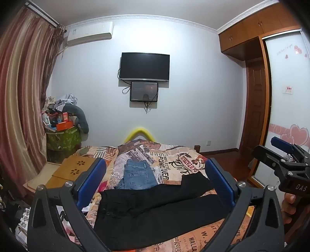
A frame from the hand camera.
The range offset of the cluttered green bin @ (61,138) beyond the wooden lap tray @ (73,168) is 50 centimeters.
The image puts the patterned bedspread @ (174,160) at a depth of 91 centimeters.
In this image, the depth of pixel (185,161) is roughly 88 centimeters.
